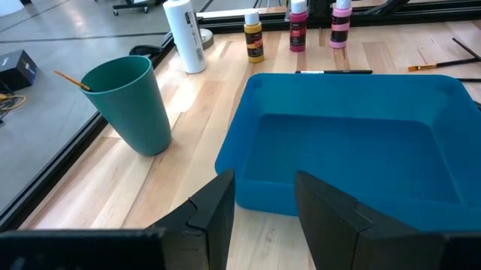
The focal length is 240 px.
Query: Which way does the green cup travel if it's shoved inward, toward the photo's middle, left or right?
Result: Right.
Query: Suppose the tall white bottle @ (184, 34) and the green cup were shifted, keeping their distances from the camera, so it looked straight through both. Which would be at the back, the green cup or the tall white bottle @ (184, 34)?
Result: The tall white bottle.
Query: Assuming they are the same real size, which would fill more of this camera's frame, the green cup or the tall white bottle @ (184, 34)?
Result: The green cup.
